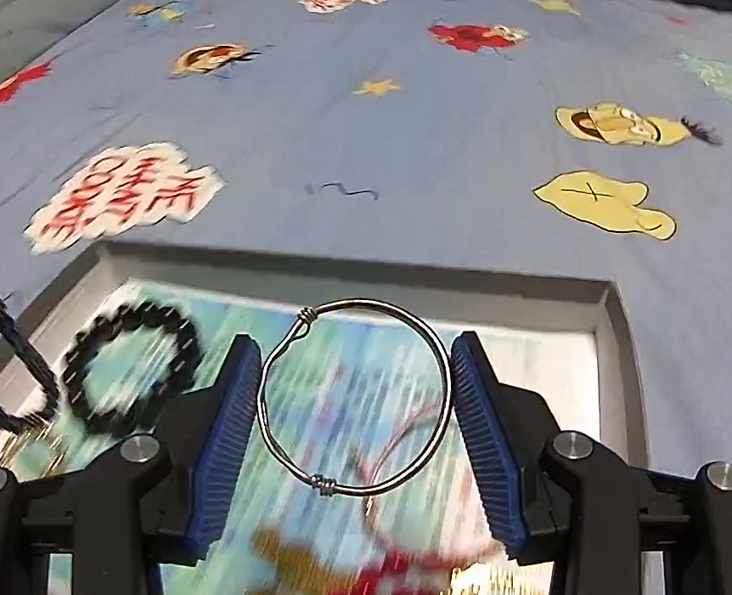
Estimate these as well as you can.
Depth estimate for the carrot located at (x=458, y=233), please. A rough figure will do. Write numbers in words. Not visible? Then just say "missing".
missing

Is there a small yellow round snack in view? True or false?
False.

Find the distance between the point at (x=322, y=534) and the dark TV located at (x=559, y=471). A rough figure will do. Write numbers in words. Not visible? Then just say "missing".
missing

